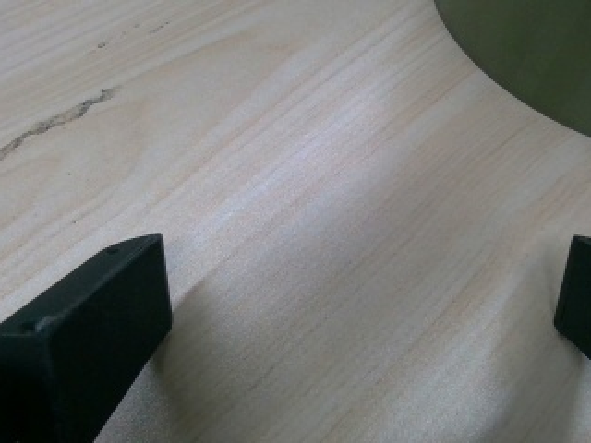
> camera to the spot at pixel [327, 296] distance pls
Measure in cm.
10
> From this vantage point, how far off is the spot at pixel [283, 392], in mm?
91
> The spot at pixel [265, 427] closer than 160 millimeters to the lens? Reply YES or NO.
YES.
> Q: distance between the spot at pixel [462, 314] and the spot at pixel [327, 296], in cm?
3
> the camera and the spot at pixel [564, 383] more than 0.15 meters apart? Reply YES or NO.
NO.
